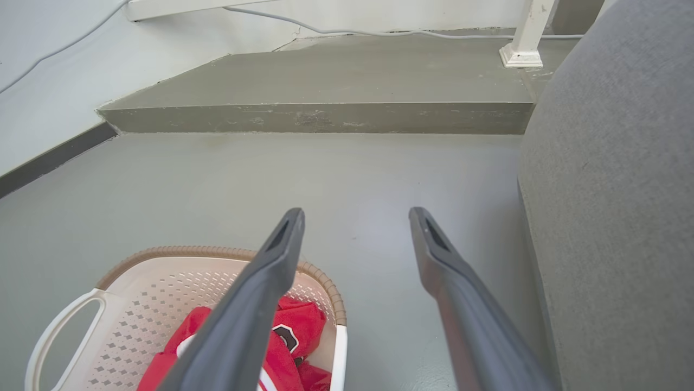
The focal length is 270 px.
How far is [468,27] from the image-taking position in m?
0.665

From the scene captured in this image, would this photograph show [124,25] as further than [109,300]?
Yes

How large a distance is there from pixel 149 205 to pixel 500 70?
76.3 centimetres

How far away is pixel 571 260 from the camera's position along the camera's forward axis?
19.7cm

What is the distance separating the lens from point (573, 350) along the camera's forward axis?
18.1cm

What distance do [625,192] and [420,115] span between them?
0.391 m

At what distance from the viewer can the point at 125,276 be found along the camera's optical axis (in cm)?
29.5

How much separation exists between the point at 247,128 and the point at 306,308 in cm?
45.9

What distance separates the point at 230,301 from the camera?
0.216ft

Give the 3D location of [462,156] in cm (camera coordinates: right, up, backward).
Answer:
(21.3, 6.7, -48.9)

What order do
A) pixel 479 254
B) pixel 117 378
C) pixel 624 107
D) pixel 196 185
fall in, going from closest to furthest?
pixel 624 107 < pixel 117 378 < pixel 479 254 < pixel 196 185

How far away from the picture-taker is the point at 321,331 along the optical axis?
12.66 inches

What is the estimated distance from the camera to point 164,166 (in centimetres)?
59.9

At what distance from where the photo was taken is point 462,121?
0.507 metres

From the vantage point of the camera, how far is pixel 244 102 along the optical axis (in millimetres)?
576

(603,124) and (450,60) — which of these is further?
(450,60)

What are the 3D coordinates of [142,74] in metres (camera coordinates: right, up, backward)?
(-0.535, 0.307, -0.667)

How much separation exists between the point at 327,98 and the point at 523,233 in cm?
42.3

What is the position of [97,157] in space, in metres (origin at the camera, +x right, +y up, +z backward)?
(-0.654, 0.092, -0.663)

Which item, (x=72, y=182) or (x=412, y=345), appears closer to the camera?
(x=412, y=345)

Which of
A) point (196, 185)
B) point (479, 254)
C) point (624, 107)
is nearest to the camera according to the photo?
point (624, 107)

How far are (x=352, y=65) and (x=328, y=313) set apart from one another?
53.0 centimetres

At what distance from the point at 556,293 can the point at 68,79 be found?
0.976 meters
